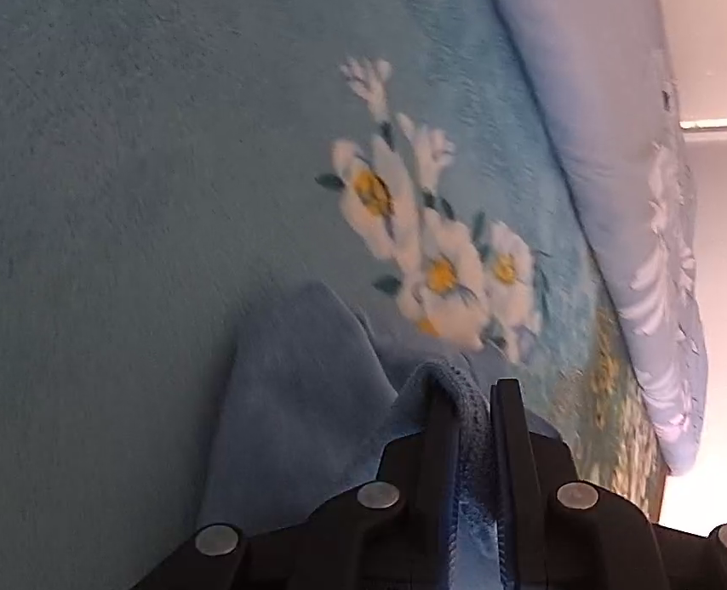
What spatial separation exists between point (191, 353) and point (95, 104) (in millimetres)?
71

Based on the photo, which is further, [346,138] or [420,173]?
[420,173]

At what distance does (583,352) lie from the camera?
1.463 ft

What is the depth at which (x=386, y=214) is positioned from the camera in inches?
8.59

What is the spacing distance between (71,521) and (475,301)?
227 millimetres

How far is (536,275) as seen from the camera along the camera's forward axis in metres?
0.351

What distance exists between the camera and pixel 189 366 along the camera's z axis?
5.54 inches

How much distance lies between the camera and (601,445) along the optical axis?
515 millimetres

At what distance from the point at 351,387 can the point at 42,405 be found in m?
0.097

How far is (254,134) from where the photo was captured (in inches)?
6.21

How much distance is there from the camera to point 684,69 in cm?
141.6

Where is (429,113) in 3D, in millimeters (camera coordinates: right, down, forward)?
(30, -88, 242)

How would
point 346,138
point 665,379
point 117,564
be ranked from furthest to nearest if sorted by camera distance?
point 665,379, point 346,138, point 117,564

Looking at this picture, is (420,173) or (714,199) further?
(714,199)

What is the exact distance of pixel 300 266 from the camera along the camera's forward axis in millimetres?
178

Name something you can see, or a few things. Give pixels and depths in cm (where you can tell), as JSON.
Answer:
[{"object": "teal blanket", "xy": [37, 39]}, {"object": "blue cloth", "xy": [300, 394], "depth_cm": 15.9}]

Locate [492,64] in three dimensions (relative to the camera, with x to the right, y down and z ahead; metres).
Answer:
(0.076, -0.143, 0.294)

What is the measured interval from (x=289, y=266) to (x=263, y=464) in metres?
0.065
